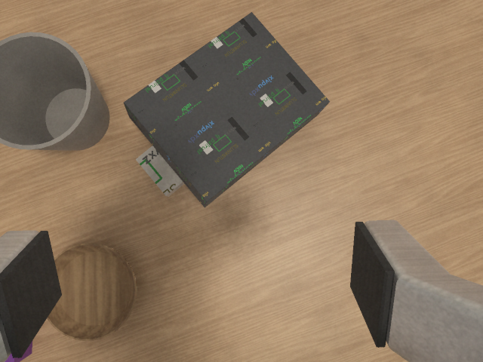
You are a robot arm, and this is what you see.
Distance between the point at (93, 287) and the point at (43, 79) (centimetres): 18
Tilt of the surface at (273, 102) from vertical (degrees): 81
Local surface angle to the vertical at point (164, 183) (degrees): 90
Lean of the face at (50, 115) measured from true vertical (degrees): 90
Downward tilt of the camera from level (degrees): 85
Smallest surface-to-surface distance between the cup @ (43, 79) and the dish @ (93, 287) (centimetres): 8
